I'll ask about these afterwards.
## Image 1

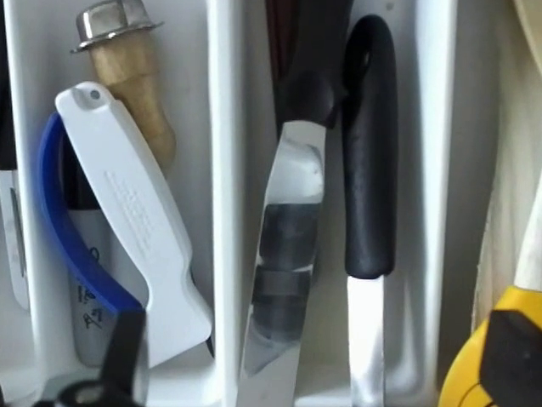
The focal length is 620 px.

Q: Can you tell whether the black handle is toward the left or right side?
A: Right
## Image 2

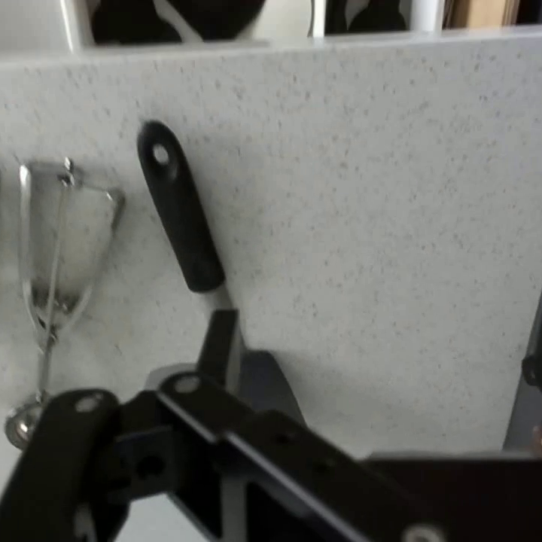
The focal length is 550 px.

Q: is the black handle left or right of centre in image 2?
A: Left
